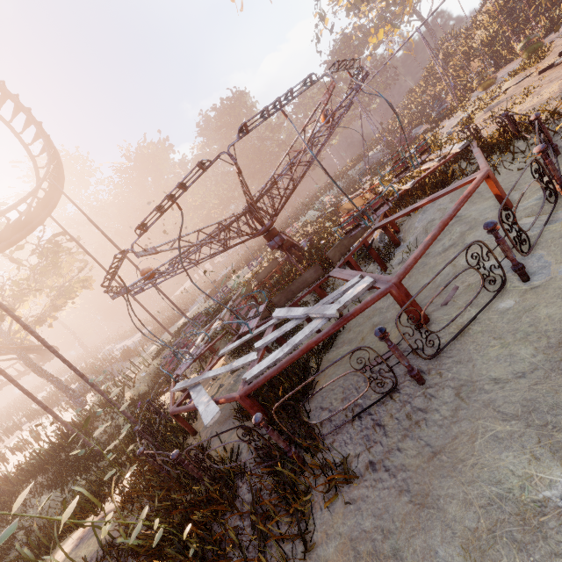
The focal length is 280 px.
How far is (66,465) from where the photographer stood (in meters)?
11.5

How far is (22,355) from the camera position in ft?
70.0

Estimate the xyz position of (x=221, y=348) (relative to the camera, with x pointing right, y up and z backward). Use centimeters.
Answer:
(-279, -316, -1320)

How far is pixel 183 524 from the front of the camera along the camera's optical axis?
441cm

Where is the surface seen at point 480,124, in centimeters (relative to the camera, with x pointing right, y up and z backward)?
(771, 605, -1085)

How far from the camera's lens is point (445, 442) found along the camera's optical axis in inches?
112

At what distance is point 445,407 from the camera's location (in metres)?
3.11

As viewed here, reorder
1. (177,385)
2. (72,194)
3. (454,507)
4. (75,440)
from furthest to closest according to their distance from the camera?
(72,194) → (75,440) → (177,385) → (454,507)

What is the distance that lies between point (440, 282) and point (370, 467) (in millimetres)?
3517

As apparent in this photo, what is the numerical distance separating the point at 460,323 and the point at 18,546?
39.3ft

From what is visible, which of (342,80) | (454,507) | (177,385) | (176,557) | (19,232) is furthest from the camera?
(342,80)

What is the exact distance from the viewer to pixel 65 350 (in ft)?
229

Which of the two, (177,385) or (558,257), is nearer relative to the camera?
(558,257)

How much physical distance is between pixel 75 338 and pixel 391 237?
6067cm

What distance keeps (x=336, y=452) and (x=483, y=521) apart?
174cm

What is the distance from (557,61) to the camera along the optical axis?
11242 millimetres

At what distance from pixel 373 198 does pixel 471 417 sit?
368 centimetres

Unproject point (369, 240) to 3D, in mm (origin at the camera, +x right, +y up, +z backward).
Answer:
(3082, 1426, -9812)

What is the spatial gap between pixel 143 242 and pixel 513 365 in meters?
62.9

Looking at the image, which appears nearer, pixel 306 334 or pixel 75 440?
pixel 306 334

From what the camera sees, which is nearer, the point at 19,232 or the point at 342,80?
the point at 19,232

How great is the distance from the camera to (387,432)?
11.0 ft

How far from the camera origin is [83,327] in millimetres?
72500
